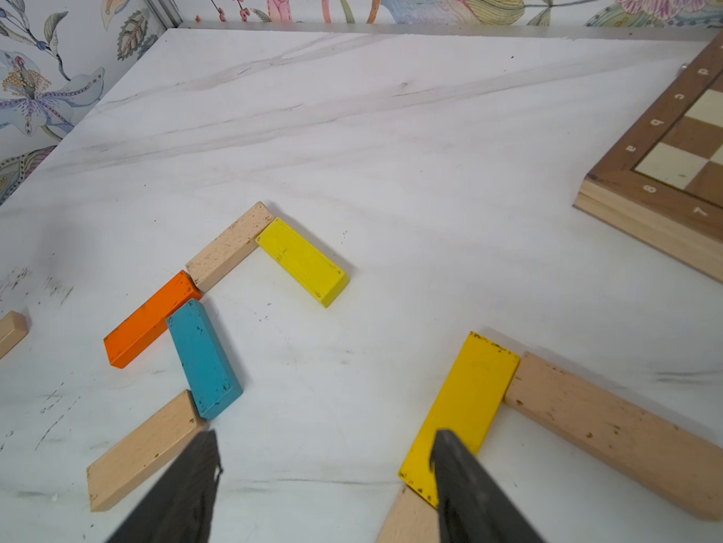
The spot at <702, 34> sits 0.336 meters from the camera.
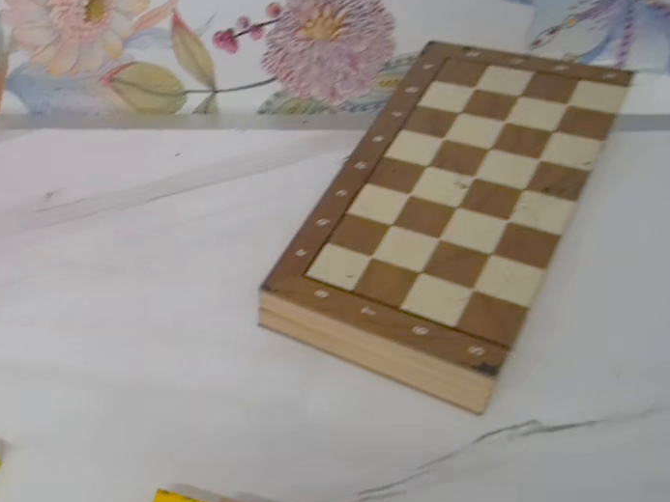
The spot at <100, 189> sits 0.470 meters from the camera.
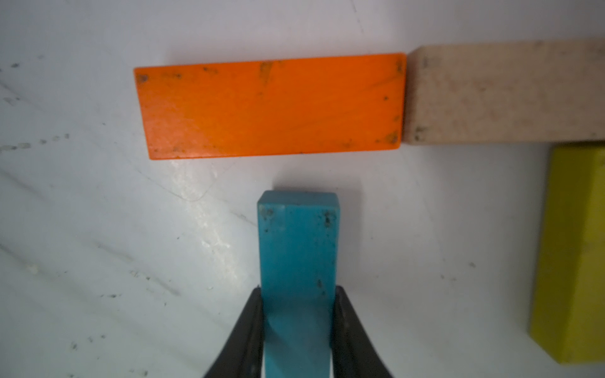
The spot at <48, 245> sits 0.097 meters from the camera.
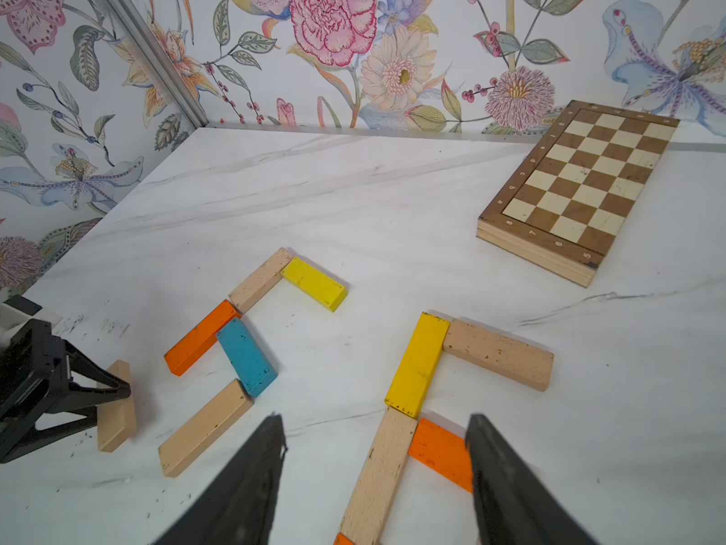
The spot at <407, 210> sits 0.414 meters from the camera.
